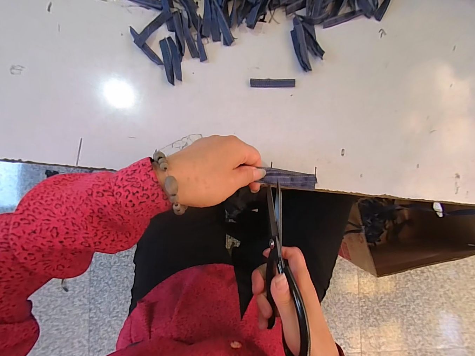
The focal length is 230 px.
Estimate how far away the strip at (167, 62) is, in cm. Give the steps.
Endpoints: (163, 39), (172, 85)
True size ~ 5.9 cm
Size in the image = sqrt((172 - 163)**2 + (85 - 39)**2) = 47 px
Depth = focal length * true size / size in the image = 230 * 5.9 / 47 = 28.9 cm
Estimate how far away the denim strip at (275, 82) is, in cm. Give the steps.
Endpoints: (249, 83), (295, 83)
True size ~ 5.8 cm
Size in the image = 295 - 249 = 46 px
Depth = focal length * true size / size in the image = 230 * 5.8 / 46 = 29.0 cm
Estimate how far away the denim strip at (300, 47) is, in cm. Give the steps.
Endpoints: (294, 16), (306, 71)
True size ~ 7.2 cm
Size in the image = sqrt((306 - 294)**2 + (71 - 16)**2) = 56 px
Depth = focal length * true size / size in the image = 230 * 7.2 / 56 = 29.6 cm
